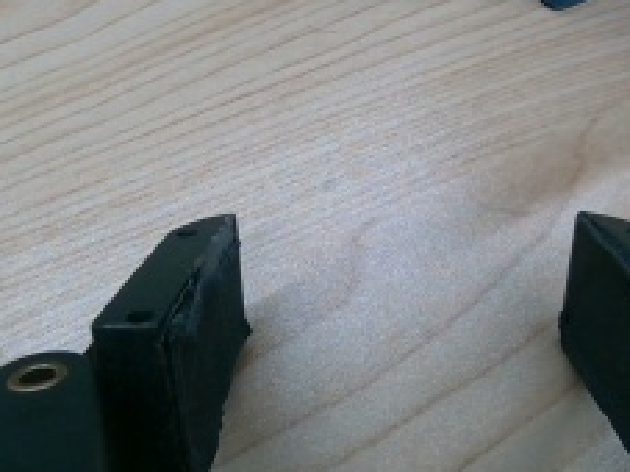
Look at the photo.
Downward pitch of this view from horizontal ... 59°
